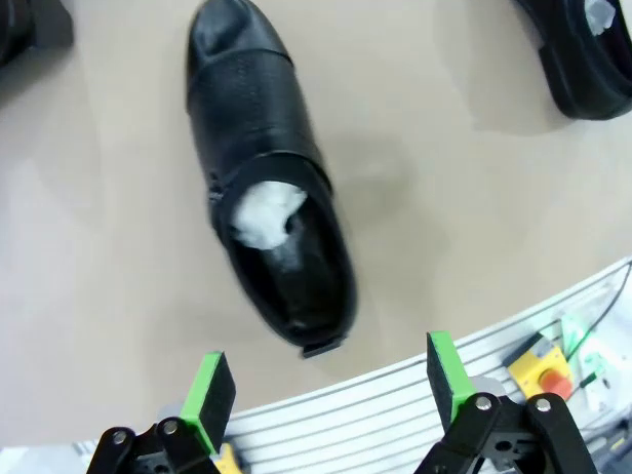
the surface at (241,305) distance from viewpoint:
30.8 centimeters
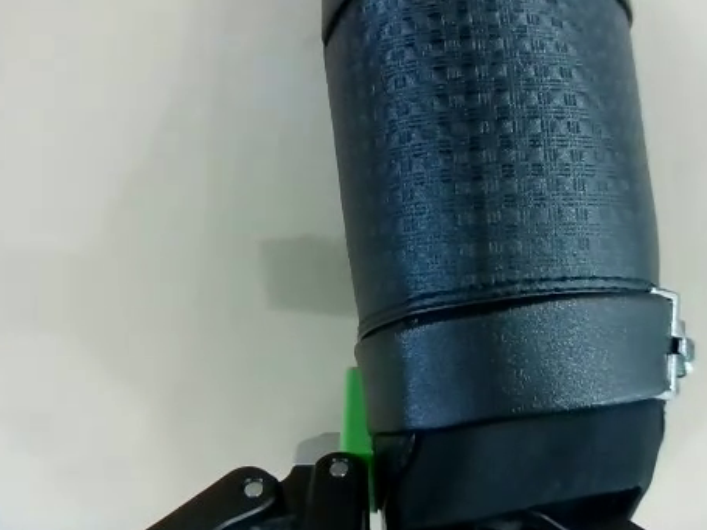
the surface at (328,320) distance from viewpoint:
21.5 centimeters
